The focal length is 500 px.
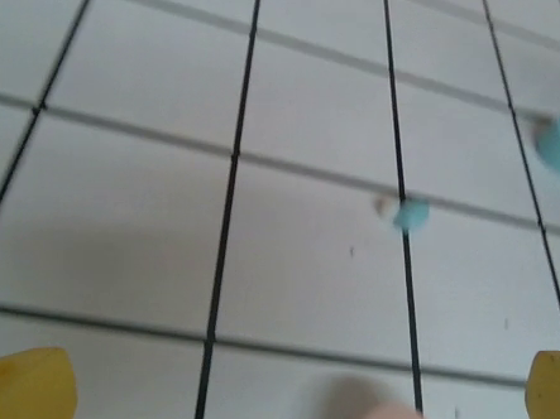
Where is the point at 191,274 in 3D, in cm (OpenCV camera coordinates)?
(-4.0, 2.9, 22.9)

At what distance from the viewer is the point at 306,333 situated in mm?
232

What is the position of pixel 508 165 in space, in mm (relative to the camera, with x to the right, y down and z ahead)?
(155, -30, 332)

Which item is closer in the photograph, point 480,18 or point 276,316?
point 276,316

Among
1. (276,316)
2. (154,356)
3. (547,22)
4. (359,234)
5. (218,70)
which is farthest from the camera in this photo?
(547,22)

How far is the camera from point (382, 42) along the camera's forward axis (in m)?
0.356

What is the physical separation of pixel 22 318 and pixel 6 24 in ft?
0.533

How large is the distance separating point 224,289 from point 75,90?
0.427 ft

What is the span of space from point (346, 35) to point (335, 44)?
16 millimetres

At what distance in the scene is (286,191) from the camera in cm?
26.7

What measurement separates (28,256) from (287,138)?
14.5 cm

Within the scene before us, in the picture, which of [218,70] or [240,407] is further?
[218,70]

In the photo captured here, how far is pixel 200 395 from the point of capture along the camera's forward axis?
0.206m

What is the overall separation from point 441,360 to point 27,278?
0.193 meters

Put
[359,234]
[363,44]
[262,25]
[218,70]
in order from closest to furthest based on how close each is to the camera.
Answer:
[359,234], [218,70], [262,25], [363,44]

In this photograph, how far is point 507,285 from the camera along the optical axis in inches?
11.07

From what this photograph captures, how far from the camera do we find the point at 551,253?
305 mm

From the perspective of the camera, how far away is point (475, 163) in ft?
1.061

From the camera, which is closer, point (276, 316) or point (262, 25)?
point (276, 316)

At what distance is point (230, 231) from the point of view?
0.246 metres

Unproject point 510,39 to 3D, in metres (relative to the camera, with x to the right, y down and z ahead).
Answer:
(0.195, -0.144, 0.412)

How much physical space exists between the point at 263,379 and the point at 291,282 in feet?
0.156

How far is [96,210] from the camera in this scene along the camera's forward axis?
231mm
